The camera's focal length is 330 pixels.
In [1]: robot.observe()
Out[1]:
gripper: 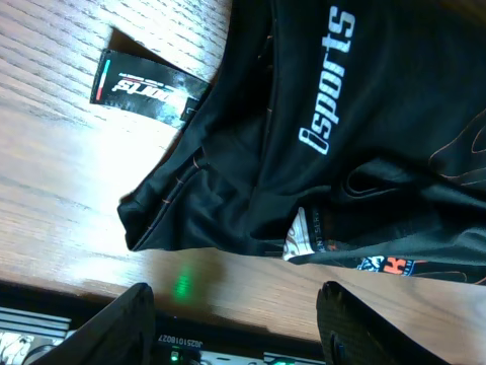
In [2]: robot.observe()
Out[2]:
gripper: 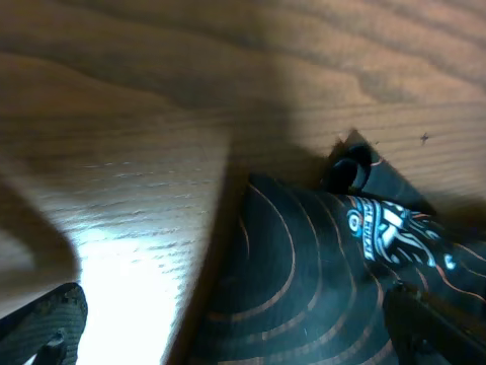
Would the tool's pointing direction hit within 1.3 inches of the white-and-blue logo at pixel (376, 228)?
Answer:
no
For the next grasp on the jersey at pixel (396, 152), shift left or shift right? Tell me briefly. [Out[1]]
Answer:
The jersey at pixel (396, 152)? right.
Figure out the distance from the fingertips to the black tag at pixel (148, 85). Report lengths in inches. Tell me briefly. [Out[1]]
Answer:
The fingertips are 4.0 inches from the black tag at pixel (148, 85).
